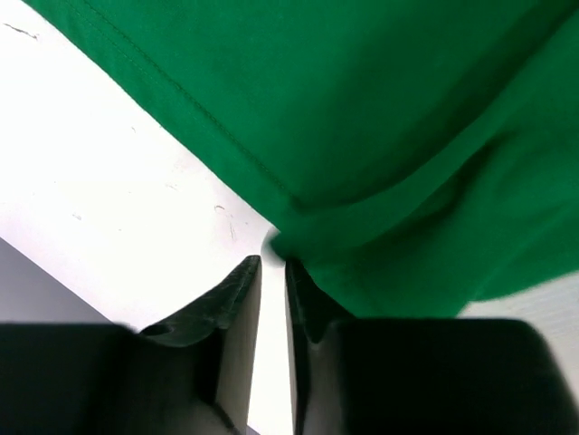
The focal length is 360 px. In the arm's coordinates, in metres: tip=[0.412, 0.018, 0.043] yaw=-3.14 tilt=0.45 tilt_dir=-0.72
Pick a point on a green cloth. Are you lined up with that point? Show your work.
Green cloth: at (401, 133)
Going straight down, the gripper lands at: (282, 247)
Error right in the picture ≈ 0.041 m
Error up in the picture ≈ 0.056 m
Picture right, in the arm's axes = (cos(yaw), sin(yaw)) = (cos(-3.14), sin(-3.14)) = (-1.000, -0.002)
Picture up, in the arm's axes = (-sin(yaw), cos(yaw)) = (0.002, -1.000)
Move = error right × picture right + error up × picture up = 0.041 × (-1.000, -0.002) + 0.056 × (0.002, -1.000) = (-0.041, -0.056) m
Target = tip + move = (0.412, 0.018) + (-0.041, -0.056) = (0.371, -0.038) m
Length of the move = √((-0.041)² + (-0.056)²) = 0.069 m
Lined up (within 0.02 m)? 0.069 ≥ 0.02, so no
